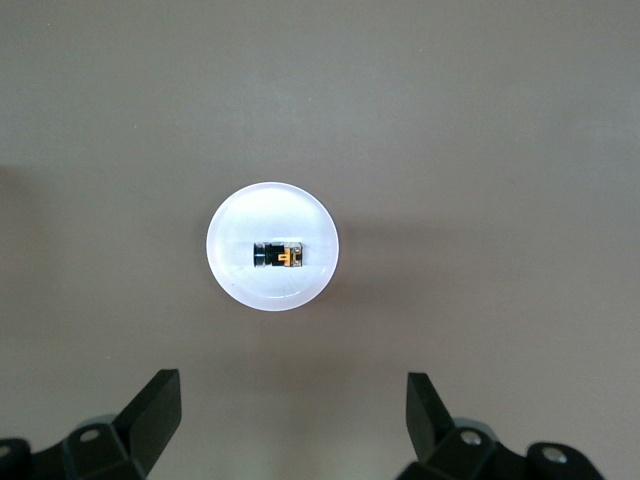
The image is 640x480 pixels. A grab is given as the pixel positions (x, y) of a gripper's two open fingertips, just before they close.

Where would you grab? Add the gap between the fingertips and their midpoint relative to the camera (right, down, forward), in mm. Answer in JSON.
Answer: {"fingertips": [[228, 300], [245, 279]], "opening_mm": 42, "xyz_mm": [-126, 72, 569]}

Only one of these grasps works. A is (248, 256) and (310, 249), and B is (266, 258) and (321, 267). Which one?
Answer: A

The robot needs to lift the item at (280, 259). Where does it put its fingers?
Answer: [[279, 269], [280, 235]]

